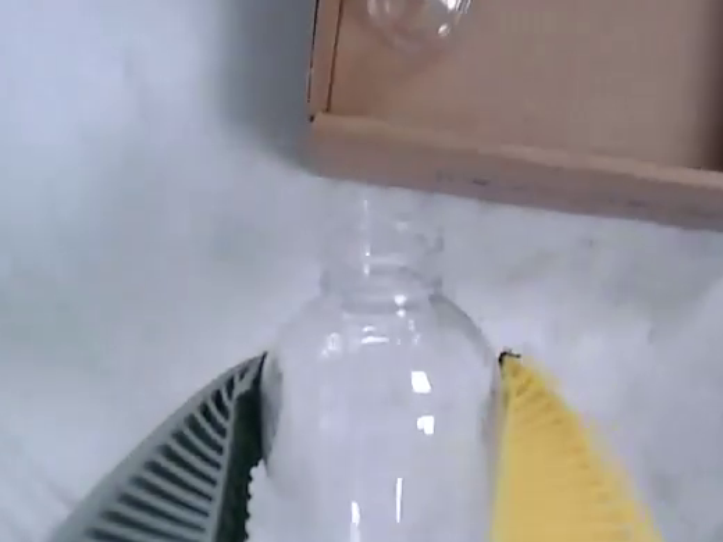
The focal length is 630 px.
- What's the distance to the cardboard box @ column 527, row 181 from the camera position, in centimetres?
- approximately 17 cm
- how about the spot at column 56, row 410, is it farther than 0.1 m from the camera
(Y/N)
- Y
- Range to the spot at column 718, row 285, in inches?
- approximately 8 in
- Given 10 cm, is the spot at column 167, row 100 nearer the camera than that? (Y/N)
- N
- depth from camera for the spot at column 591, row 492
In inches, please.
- approximately 4 in
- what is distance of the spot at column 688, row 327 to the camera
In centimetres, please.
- approximately 20 cm
